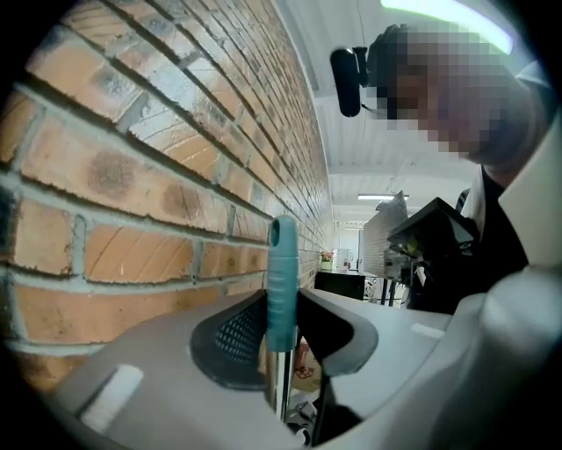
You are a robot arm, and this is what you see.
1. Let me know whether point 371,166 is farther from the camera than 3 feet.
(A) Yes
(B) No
A
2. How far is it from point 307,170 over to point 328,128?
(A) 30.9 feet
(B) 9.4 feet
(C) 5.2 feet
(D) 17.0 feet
C
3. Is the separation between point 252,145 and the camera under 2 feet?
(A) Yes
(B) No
A
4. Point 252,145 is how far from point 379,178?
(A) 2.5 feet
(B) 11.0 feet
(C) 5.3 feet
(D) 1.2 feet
B
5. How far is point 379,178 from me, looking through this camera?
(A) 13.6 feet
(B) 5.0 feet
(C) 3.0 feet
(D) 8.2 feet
D
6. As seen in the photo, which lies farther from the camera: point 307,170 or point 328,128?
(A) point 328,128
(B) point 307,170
A
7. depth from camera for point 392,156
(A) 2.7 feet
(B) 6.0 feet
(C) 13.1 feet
B
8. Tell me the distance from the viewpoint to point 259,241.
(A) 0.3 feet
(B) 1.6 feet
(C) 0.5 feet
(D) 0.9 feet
D
